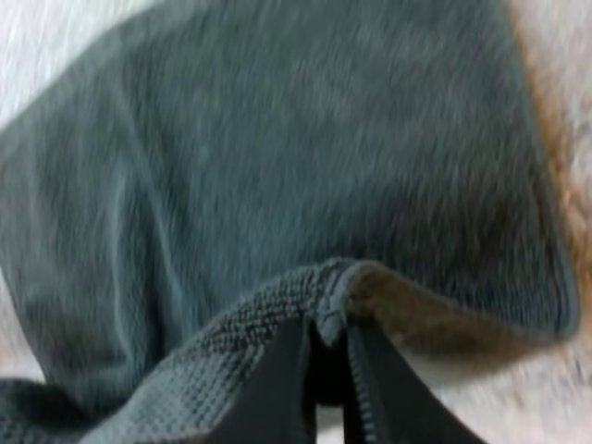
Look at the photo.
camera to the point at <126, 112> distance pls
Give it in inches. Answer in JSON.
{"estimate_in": 7.1}
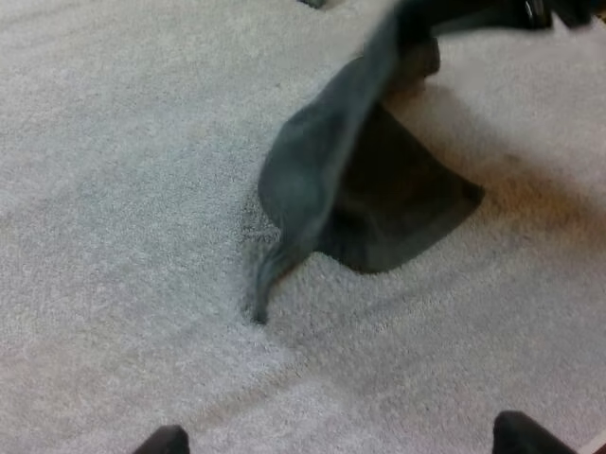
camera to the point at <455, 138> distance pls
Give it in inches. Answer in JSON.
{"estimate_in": 19.6}
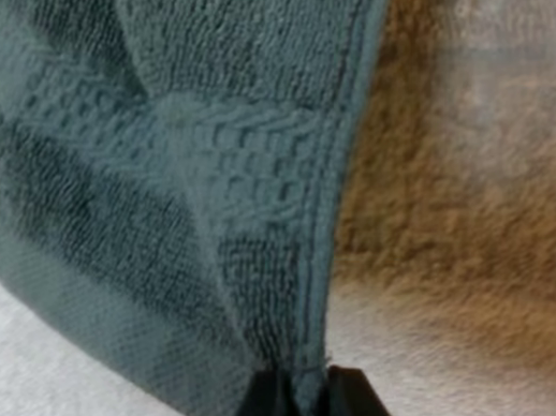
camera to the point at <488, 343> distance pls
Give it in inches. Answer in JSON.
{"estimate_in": 7.8}
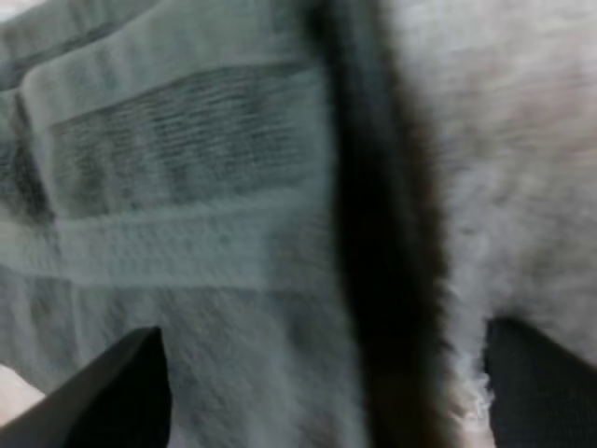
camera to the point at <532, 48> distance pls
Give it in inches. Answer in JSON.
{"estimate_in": 3.4}
